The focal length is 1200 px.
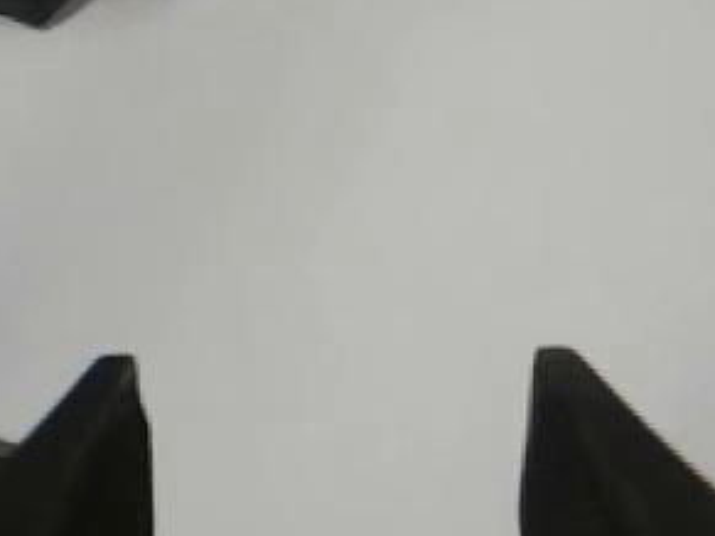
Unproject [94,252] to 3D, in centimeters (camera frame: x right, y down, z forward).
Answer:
(-8.7, -0.5, 39.7)

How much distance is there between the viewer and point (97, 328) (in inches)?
15.05

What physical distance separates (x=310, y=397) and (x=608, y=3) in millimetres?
189

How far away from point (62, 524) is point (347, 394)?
27.7 cm

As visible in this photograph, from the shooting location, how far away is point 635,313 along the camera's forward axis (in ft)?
1.23

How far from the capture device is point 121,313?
384 millimetres

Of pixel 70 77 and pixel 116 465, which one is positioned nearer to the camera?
pixel 116 465

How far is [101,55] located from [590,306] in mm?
200

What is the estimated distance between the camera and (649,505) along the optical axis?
9.1 centimetres

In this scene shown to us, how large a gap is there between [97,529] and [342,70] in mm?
347

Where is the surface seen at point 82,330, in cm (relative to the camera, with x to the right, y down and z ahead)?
(-8.7, 2.0, 38.2)

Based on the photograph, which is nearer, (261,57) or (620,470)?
(620,470)

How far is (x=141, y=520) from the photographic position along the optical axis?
11.3cm

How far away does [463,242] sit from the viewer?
0.39m

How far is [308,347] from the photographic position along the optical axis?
374 mm

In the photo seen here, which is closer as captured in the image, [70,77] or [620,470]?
[620,470]

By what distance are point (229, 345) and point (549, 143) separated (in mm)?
129

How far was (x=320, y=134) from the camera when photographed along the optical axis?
41.6 cm

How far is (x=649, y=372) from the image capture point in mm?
363

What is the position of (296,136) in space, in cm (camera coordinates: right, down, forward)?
(-2.1, -4.6, 41.7)

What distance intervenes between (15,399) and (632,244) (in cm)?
19.9
